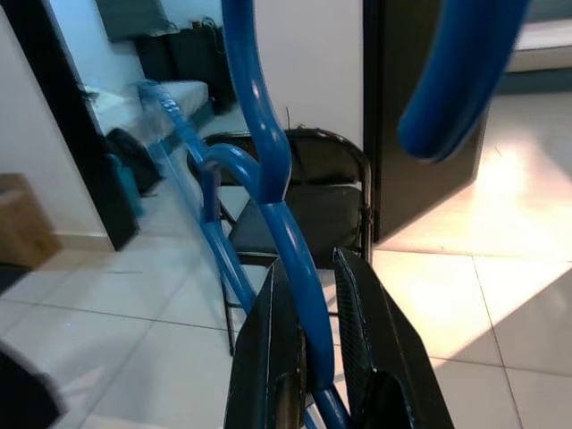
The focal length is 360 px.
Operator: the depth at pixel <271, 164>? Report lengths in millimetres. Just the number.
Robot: 77
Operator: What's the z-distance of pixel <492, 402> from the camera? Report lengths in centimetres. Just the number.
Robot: 88.0
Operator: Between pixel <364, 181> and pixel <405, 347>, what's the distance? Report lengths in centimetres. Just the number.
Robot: 75.9
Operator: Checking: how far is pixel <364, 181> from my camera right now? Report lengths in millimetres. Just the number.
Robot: 808
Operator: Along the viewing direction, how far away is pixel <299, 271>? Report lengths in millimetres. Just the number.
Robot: 79
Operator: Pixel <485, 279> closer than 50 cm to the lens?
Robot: Nope.
